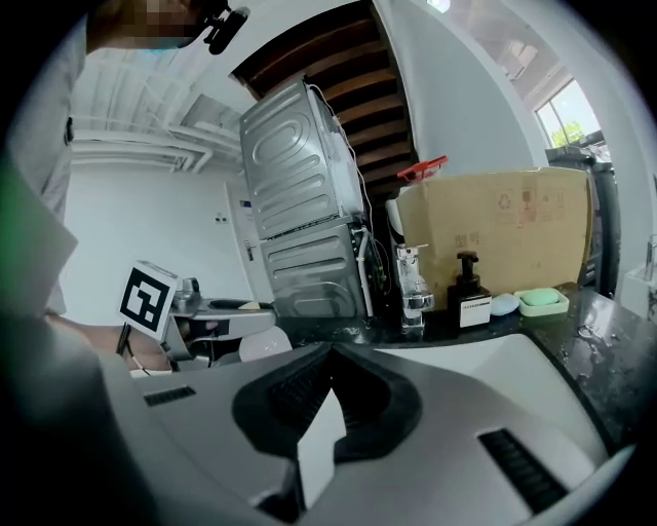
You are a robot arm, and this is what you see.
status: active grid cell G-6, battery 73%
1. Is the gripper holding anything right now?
No, the gripper doesn't appear to be holding any object.
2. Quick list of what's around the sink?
Faucet, dark pump bottle, soap, green soap dish, cardboard box
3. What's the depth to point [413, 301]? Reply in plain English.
Approximately 0.185 m.
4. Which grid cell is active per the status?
The active grid cell is G-6.
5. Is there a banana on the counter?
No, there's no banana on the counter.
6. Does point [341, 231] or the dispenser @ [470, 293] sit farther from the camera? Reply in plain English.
Point [341, 231] sits farther back.
